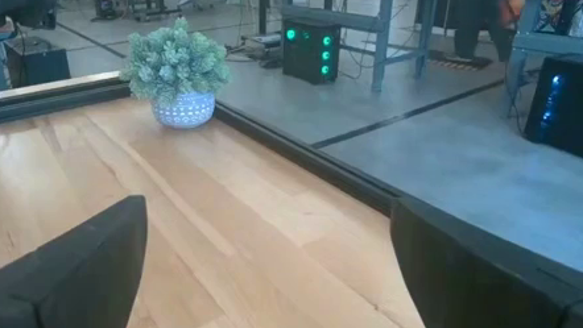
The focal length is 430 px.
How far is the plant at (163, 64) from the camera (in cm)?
60.7
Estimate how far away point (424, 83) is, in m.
3.565
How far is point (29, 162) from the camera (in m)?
0.548
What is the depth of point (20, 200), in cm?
46.6
